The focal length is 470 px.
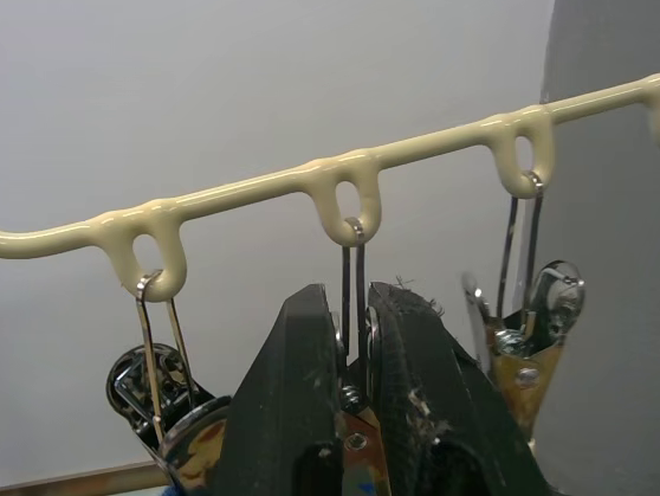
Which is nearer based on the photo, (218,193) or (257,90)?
(218,193)

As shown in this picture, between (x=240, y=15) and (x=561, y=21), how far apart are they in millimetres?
524

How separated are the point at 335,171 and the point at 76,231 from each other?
0.059 metres

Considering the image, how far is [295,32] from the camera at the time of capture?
760 millimetres

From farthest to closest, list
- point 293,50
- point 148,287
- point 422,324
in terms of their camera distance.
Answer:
1. point 293,50
2. point 148,287
3. point 422,324

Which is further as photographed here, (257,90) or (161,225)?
(257,90)

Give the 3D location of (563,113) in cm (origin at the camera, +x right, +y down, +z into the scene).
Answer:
(6.3, -3.7, 12.9)

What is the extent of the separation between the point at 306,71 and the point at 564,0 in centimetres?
43.2

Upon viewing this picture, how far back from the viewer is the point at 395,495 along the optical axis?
0.068 metres

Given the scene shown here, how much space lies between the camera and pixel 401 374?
2.77 inches

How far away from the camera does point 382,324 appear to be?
0.085 m

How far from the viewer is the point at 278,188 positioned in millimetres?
110

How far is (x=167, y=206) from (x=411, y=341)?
62 mm

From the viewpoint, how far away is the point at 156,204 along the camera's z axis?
10.4cm

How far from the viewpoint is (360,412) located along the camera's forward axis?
0.317 ft

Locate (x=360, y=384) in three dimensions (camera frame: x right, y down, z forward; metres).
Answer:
(0.006, 0.028, 0.095)

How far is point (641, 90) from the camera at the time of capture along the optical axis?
0.134 metres
